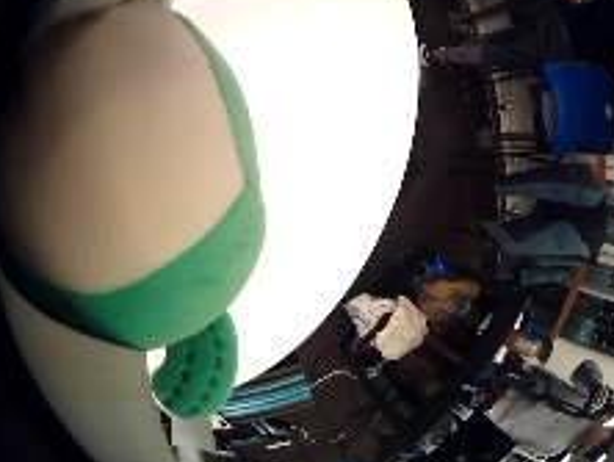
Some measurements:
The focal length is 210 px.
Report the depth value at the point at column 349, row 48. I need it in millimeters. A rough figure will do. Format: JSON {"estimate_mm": 203}
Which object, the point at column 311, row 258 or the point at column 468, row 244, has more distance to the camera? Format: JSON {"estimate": "point at column 468, row 244"}
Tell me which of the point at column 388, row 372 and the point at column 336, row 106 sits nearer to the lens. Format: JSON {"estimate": "point at column 336, row 106"}
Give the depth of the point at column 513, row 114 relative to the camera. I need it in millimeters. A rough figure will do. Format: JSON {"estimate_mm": 1164}
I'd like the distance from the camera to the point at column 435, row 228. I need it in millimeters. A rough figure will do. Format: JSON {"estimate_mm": 1317}
